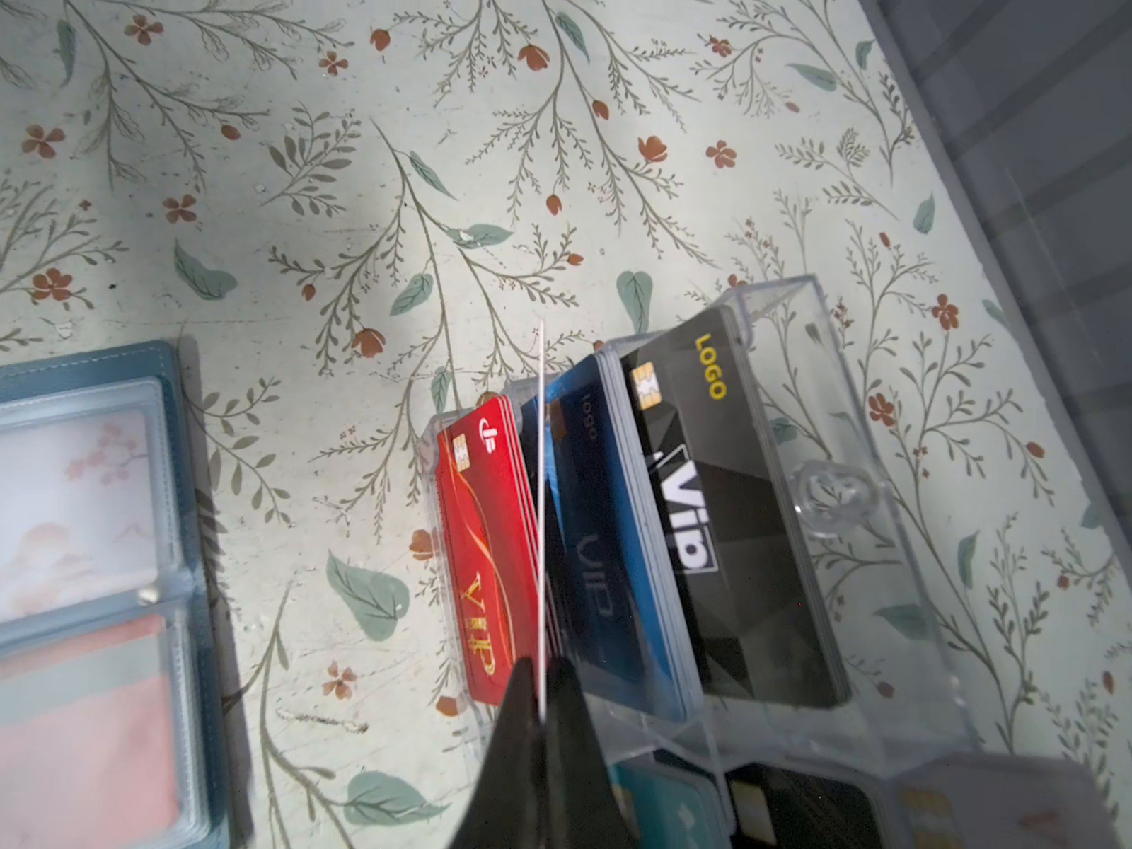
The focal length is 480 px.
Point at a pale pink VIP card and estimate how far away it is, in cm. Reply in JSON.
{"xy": [25, 528], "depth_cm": 14.5}
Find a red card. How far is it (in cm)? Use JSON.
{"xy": [482, 479], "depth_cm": 15.2}
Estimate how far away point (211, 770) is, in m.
0.143
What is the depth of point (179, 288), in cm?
18.1
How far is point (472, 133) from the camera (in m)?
0.224
